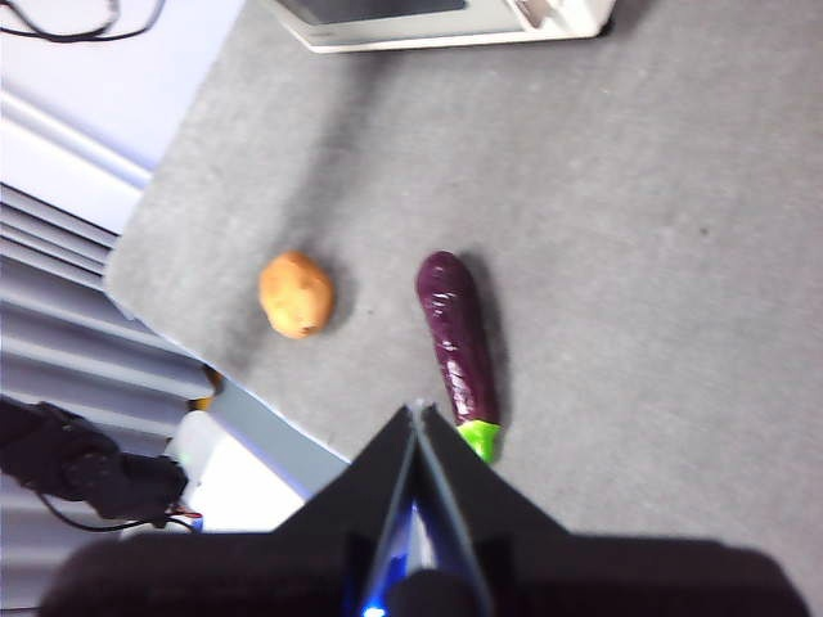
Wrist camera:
The forward offset of the potato from the gripper's fingertips along the gripper's axis is 14.3 inches.
Aligning the TCP with the potato requires a shift to the left.
